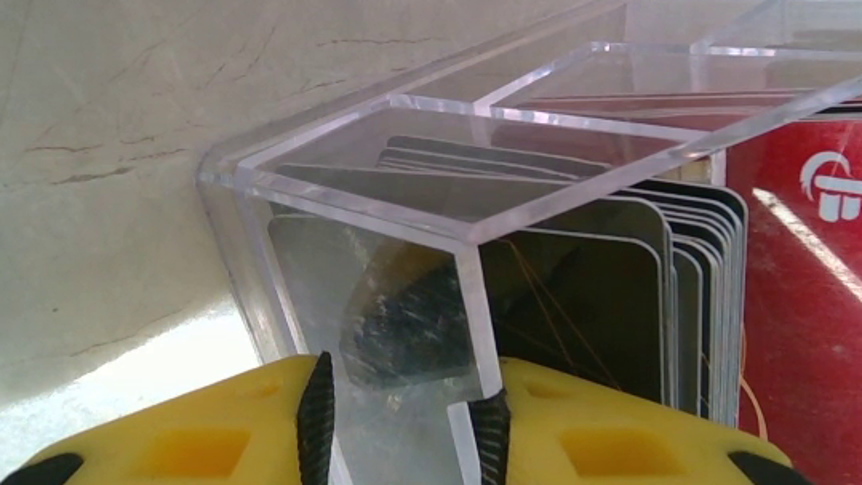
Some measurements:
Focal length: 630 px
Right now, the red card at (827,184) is 64 millimeters from the gripper tips.
